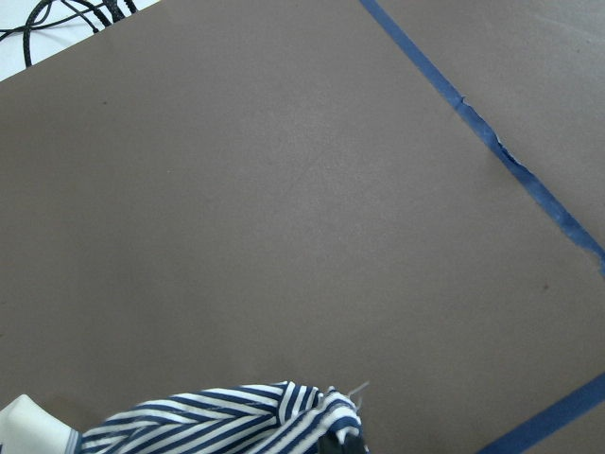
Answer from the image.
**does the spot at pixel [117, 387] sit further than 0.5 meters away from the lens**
no

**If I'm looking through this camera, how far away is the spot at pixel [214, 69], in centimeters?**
approximately 33.3 centimeters

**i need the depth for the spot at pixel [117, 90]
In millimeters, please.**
approximately 338 millimeters

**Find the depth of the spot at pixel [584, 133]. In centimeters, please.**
approximately 26.7 centimeters

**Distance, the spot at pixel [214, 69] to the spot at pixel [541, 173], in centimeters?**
approximately 23.8 centimeters

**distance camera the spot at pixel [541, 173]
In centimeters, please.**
approximately 26.1 centimeters

